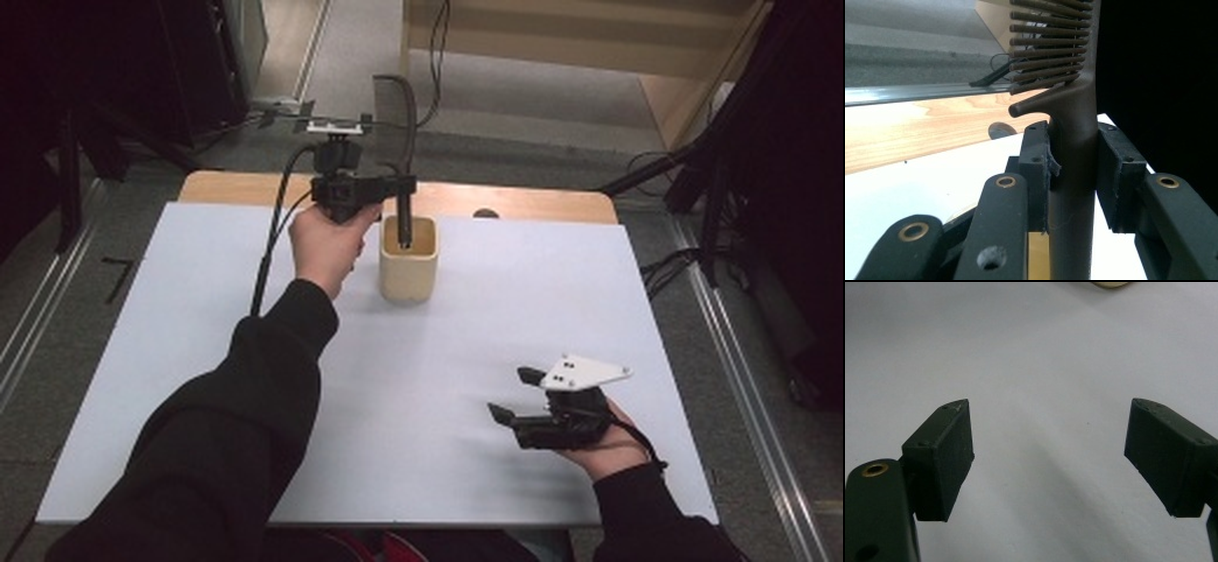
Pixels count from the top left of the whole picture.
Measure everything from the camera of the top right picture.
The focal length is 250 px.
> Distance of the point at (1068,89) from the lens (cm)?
Its depth is about 8.8 centimetres.
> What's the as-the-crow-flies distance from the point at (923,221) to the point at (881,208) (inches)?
It's about 8.3 inches.
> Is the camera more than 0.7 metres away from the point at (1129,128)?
Yep
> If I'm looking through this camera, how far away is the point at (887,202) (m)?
Close to 0.242 metres.
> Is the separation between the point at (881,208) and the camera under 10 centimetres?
Nope
